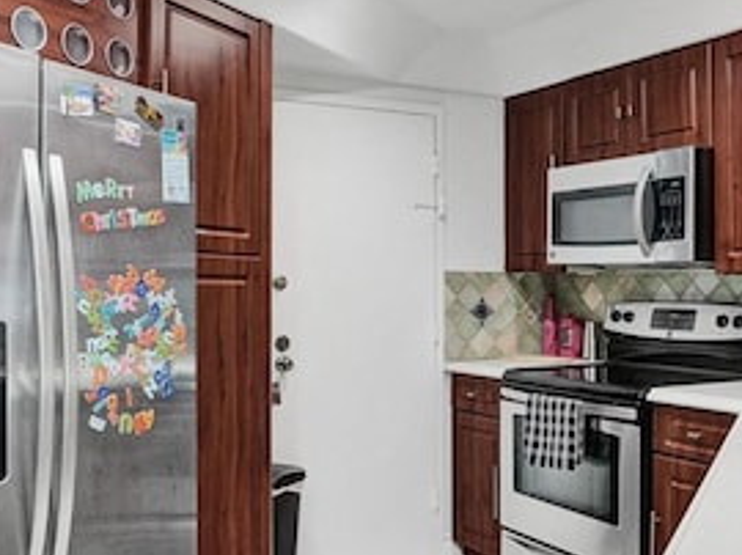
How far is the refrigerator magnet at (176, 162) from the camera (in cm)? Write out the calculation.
Opposite edges: (175, 129), (177, 204)
True span ~ 19.7 cm
Span in the image = sqrt((177 - 175)**2 + (204 - 129)**2) = 75 px
Focal length ~ 880 px
Depth = focal length * true span / span in the image = 880 * 19.7 / 75 = 231.1 cm
